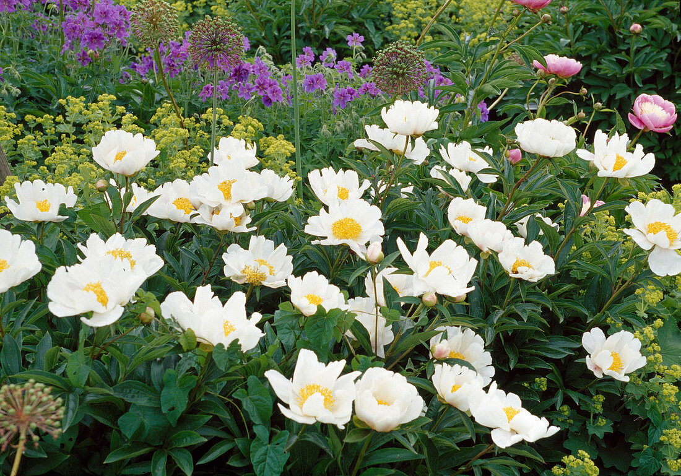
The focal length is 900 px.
camera range to the spot at column 656, row 114 (meters) = 1.43
farther of the dried allium globe at column 216, row 43 and the white peony flower at column 213, row 317 = dried allium globe
the pink peony flower at column 652, row 114 range from camera (meters) = 1.43
the spot at column 145, row 255/the spot at column 529, row 363 farther from lens = spot at column 529, row 363
the spot at column 82, row 284 depth estimate (meters) = 0.97
estimated 3D distance, the spot at column 529, row 363 to the dried allium globe at column 216, row 43 (meters) = 0.78
